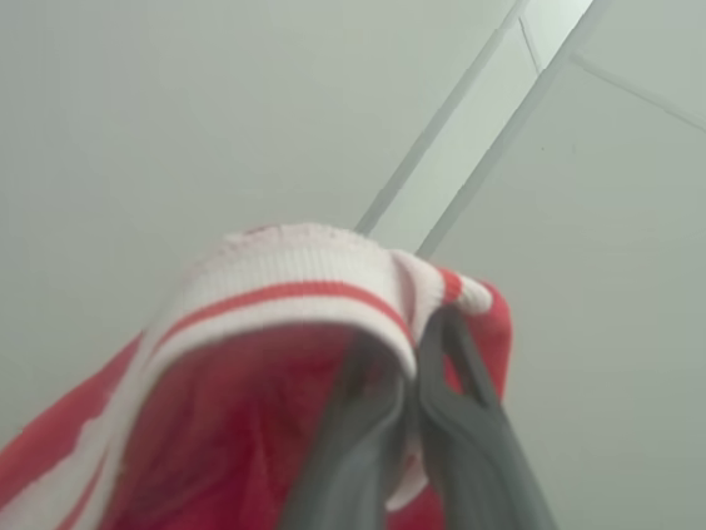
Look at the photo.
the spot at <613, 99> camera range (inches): 29.1
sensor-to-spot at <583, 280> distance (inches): 28.0
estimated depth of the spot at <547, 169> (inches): 29.6
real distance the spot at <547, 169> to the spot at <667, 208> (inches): 6.0
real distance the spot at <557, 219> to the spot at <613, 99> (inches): 6.7
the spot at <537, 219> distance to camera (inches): 29.4
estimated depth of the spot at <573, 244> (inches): 28.5
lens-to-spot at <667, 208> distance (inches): 27.0
